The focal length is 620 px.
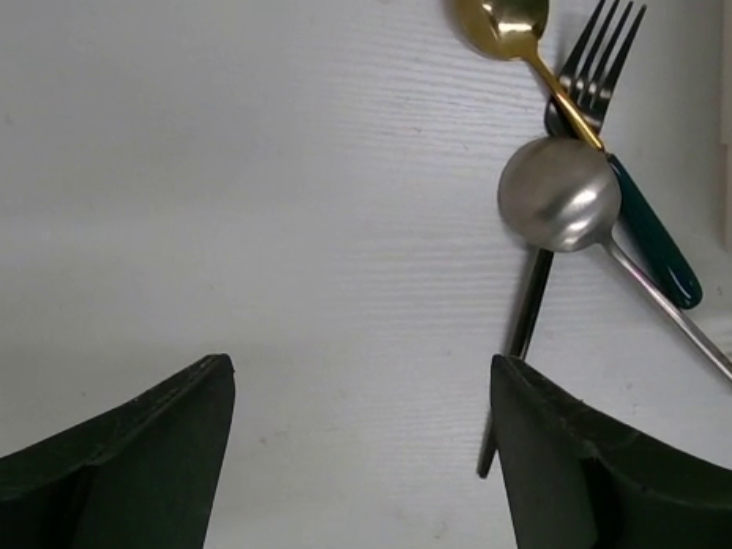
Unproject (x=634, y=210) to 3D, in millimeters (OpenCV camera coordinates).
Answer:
(120, -28, 273)

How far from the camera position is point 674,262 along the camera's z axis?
0.278 metres

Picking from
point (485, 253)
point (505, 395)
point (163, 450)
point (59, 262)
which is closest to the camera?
point (163, 450)

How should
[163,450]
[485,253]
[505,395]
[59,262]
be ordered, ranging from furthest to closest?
[485,253] → [59,262] → [505,395] → [163,450]

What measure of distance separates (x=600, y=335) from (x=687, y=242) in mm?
60

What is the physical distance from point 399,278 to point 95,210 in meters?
0.128

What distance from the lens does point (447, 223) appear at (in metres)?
0.271

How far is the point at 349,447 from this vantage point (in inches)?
10.96

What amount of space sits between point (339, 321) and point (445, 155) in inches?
3.34

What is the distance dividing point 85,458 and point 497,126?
0.226 m

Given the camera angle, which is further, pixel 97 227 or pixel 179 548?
pixel 97 227

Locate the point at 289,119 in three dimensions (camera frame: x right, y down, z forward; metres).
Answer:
(-0.031, -0.063, 0.256)

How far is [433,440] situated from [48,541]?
0.755ft

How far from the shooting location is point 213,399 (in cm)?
13.3

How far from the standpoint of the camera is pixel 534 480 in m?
0.102

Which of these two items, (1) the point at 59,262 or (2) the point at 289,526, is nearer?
(1) the point at 59,262

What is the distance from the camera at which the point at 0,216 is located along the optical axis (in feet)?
0.807

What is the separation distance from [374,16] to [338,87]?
32 millimetres

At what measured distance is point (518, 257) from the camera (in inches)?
10.92

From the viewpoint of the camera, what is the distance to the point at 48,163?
0.246 metres

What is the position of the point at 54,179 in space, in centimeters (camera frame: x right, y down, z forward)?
(-12.3, -3.8, 24.7)

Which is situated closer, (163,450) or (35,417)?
(163,450)

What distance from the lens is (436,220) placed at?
270 mm
